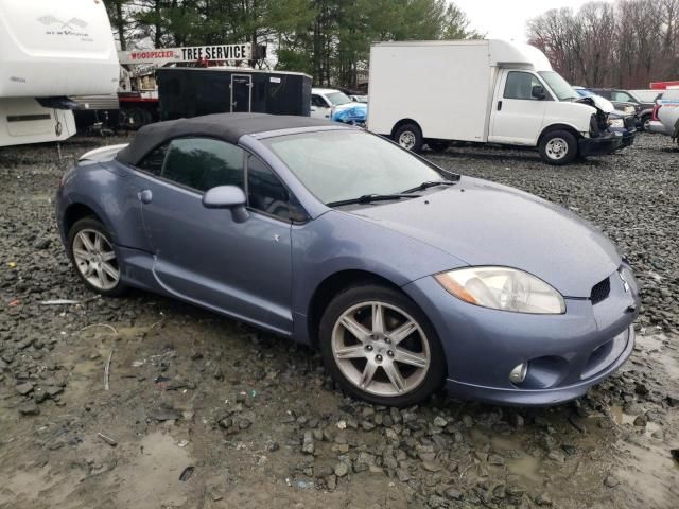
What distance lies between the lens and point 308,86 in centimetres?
1427

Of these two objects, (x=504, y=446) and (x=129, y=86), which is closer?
(x=504, y=446)

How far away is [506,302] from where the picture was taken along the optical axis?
2578 millimetres

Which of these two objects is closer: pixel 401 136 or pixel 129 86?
pixel 401 136

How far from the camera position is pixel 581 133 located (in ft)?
39.6

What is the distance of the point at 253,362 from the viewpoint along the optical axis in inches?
136

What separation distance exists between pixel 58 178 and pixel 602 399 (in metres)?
9.17

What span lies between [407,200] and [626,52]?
7292 cm

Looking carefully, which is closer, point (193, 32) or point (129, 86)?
point (129, 86)

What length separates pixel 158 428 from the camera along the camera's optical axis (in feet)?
9.20

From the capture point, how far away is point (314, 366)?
3.41 metres

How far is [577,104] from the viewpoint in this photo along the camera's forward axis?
1205cm

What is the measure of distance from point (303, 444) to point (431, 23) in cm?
4232

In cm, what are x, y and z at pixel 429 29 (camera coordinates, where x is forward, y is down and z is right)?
(4025, -1593, 634)

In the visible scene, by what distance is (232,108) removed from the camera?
14.1 metres

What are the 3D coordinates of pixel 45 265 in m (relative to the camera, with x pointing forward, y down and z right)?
(5.06, 0.10, -2.62)

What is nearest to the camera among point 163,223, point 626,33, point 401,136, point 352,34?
point 163,223

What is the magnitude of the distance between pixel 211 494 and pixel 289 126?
89.3 inches

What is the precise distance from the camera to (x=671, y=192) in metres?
9.23

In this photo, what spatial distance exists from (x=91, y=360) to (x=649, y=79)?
225 ft

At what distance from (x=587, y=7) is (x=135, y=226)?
82.3 m

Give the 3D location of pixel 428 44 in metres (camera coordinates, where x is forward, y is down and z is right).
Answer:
(13.27, -4.91, 2.06)

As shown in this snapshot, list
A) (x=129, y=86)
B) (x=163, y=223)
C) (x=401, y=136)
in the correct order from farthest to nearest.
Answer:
(x=129, y=86) > (x=401, y=136) > (x=163, y=223)
